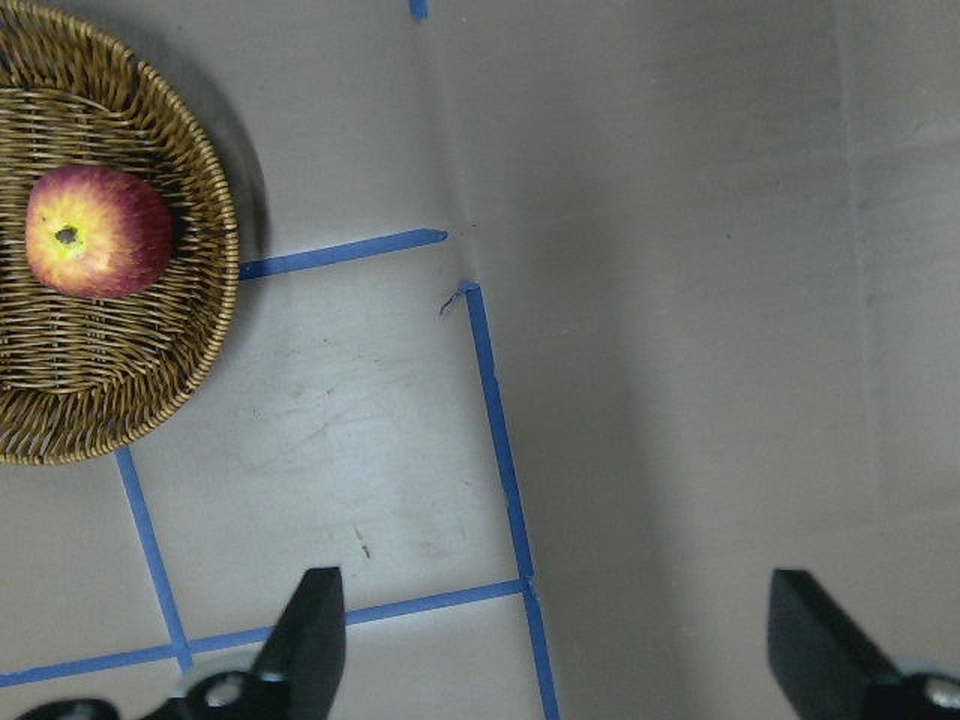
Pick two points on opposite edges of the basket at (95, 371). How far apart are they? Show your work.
Physical span: about 21.5 cm
Opposite edges: (119, 42), (119, 446)
Apparent span = 446 - 42 = 404 px
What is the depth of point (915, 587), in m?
0.476
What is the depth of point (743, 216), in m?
0.421
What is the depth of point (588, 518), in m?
0.456
